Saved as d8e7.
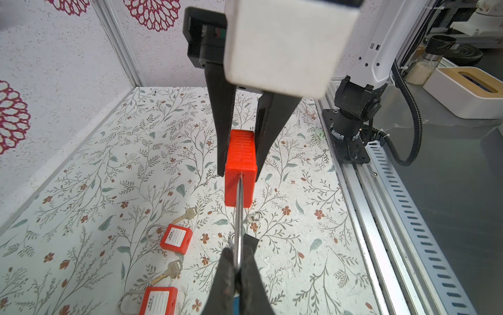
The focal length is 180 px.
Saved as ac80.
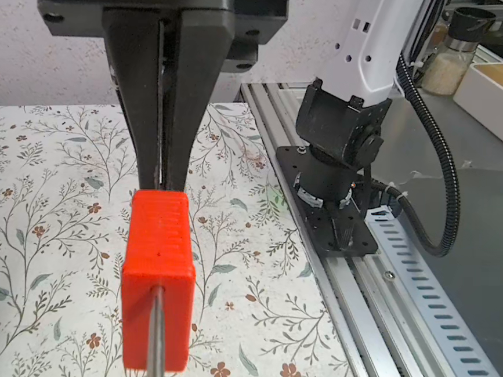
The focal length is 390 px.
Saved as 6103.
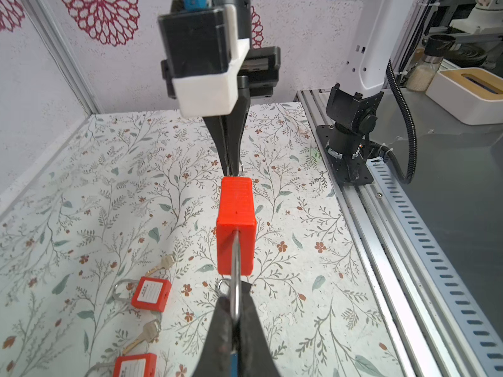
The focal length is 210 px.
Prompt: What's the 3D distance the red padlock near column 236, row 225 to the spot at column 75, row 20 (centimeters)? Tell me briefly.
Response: Estimated: 80.9 cm.

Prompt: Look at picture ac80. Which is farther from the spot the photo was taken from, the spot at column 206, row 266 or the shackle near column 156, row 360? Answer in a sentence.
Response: That would be the spot at column 206, row 266.

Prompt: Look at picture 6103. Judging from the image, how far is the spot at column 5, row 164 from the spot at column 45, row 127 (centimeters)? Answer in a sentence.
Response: I'd say 15.1 cm.

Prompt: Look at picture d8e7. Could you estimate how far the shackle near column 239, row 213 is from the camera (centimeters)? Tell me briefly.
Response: Looks like 9.9 cm.

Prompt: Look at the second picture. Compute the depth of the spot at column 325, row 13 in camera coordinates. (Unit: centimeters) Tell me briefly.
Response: 75.4 cm.

